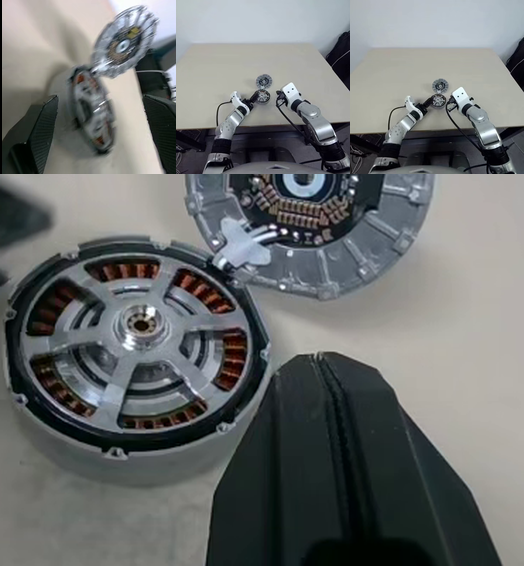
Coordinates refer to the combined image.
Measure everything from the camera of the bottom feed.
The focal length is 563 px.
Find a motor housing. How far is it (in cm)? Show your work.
Pixel: (61, 442)
Endpoints: (6, 360), (269, 360)
Size in the image = 269 - 6 = 263 px
Physical size ≈ 8.8 cm
Depth = focal length × physical size / size in the image = 563 × 8.8 / 263 = 18.8 cm
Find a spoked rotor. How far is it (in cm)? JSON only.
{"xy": [140, 340], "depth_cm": 19.3}
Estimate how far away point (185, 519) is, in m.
0.184
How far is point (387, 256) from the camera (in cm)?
20.0
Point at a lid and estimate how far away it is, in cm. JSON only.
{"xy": [304, 187], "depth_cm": 20.5}
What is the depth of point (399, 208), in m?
0.194
